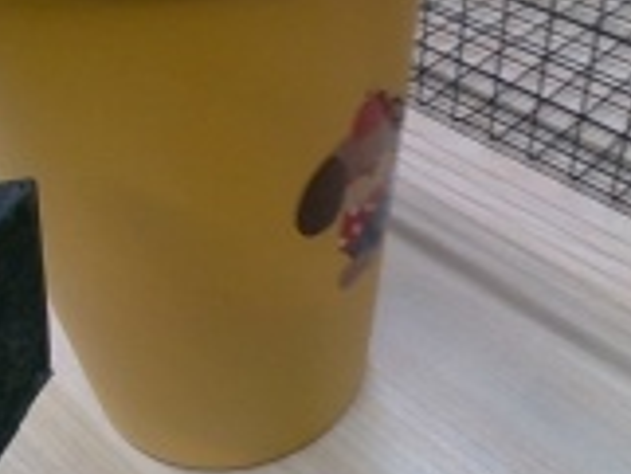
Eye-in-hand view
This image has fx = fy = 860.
Estimate the distance from the camera to the spot at 256,417.
Answer:
15.9 centimeters
Please tell me the depth of the cup @ 166,92 as seen from the camera.
Answer:
10.4 centimeters
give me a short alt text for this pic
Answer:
close-up of a yellow cup with a cartoon picture
Distance of the spot at 9,88 relative to the cup @ 166,92?
Answer:
2.1 centimeters
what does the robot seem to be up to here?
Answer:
it looks like it's reaching for or handling a yellow cup.
From where this photo was taken, how far away is the spot at 233,21?
Answer:
9.8 centimeters
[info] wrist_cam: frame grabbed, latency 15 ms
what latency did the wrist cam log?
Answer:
the wrist cam logged a latency of 15 ms.
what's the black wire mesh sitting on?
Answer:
a pale wood-look surface
